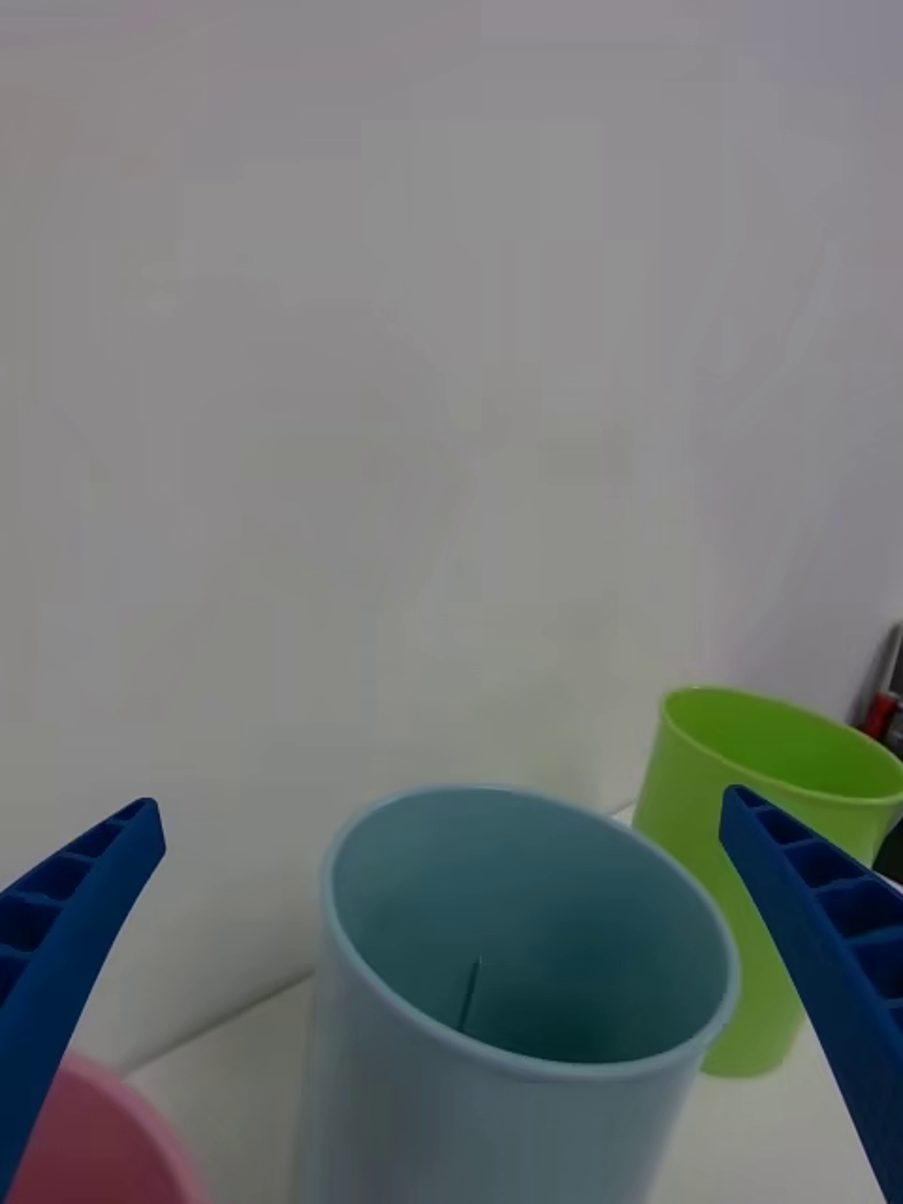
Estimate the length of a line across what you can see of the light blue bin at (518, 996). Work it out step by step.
Actual size ≈ 14.3 cm
Opposite edges: (316, 989), (723, 1023)
Size in pixels = √((723 − 316)² + (1023 − 989)²) = 408 px
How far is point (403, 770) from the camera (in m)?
0.511
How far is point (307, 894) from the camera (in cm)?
48.6
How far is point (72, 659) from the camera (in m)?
0.330
